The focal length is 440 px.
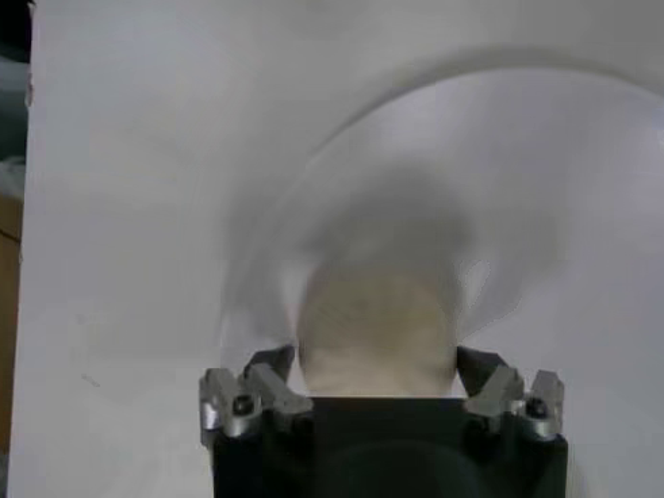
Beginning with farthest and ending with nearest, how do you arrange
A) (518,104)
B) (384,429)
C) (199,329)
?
1. (199,329)
2. (518,104)
3. (384,429)

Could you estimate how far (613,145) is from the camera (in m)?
0.222

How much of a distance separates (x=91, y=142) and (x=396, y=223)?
0.576 ft

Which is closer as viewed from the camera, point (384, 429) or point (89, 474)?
point (384, 429)

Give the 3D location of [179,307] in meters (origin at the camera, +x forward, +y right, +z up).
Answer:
(0.250, -0.084, -0.033)

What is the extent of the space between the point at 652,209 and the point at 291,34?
217 millimetres

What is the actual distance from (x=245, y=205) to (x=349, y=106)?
0.258 ft

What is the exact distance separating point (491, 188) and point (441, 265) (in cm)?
4.9

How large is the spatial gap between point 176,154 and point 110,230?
0.184ft

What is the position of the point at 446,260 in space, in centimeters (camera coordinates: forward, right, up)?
(23.8, 6.3, -0.6)

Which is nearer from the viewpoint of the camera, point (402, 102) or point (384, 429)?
point (384, 429)

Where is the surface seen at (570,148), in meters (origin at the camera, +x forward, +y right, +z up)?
(0.226, 0.125, 0.053)

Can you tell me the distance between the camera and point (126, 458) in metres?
0.253

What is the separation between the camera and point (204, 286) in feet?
0.816

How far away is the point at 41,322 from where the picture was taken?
0.255 m

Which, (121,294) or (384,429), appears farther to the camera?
(121,294)

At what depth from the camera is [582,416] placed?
23.5 centimetres

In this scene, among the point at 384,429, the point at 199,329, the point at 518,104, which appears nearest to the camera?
the point at 384,429

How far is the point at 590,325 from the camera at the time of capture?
23.4 centimetres

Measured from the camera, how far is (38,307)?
0.837 feet

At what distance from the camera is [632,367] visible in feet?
0.763

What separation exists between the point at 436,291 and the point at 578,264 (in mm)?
78

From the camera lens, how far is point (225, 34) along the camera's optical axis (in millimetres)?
247
